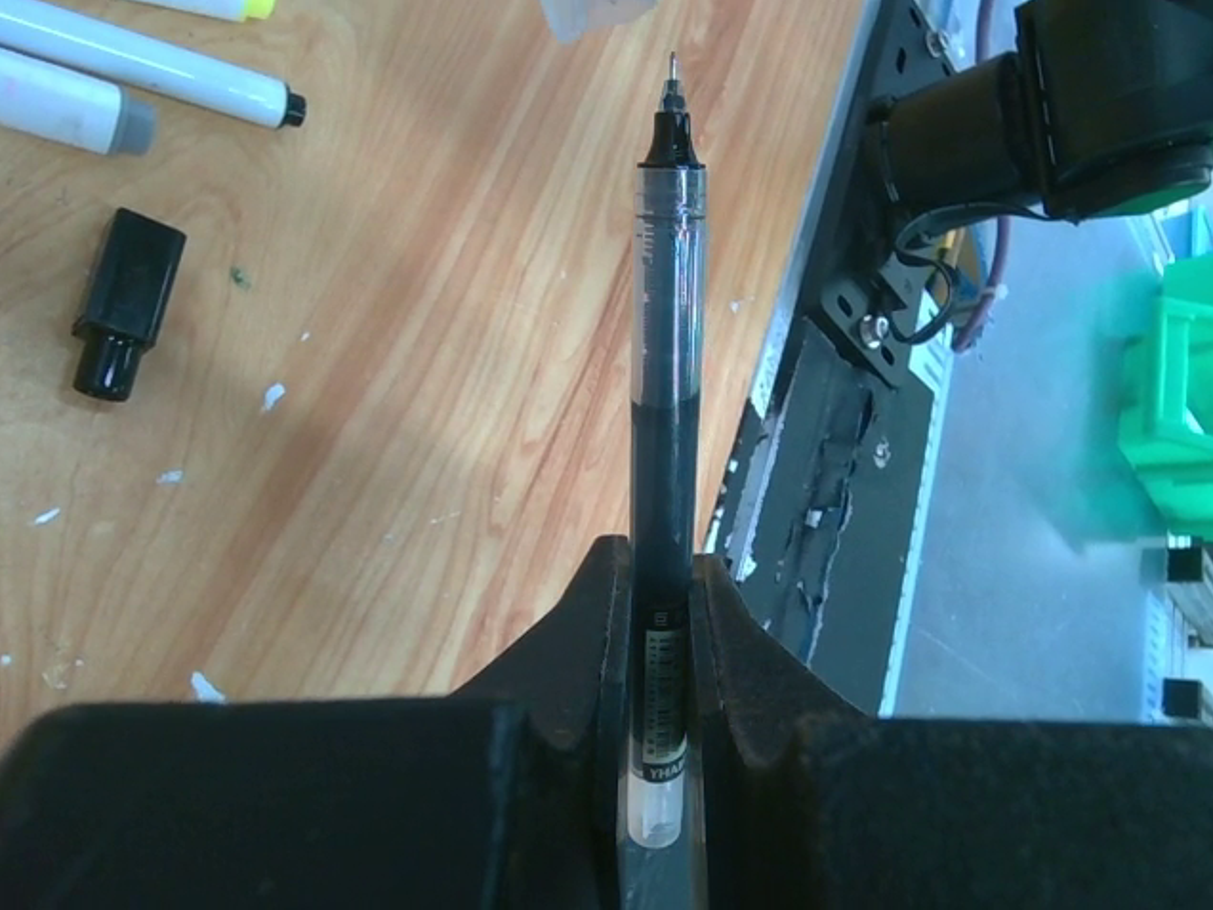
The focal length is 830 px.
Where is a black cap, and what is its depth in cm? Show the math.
Position in the image: (134, 275)
Edges: (92, 395), (154, 223)
Size in pixels = sqrt((154 - 92)**2 + (395 - 223)**2) = 183 px
Physical size ~ 3.3 cm
Distance from the camera = focal length * physical size / size in pixels = 830 * 3.3 / 183 = 15.0 cm
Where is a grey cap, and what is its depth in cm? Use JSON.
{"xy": [134, 126], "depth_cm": 15.3}
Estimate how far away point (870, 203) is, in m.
0.350
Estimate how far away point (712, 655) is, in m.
0.092
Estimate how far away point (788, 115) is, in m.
0.328
